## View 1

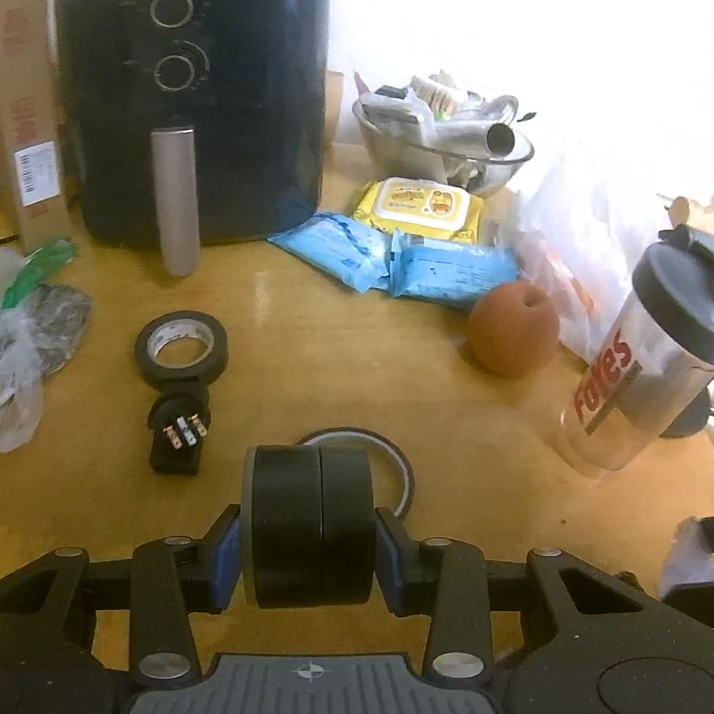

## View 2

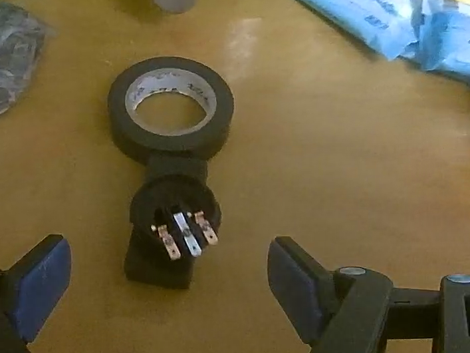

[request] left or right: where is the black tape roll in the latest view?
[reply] left
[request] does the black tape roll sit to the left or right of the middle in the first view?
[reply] left
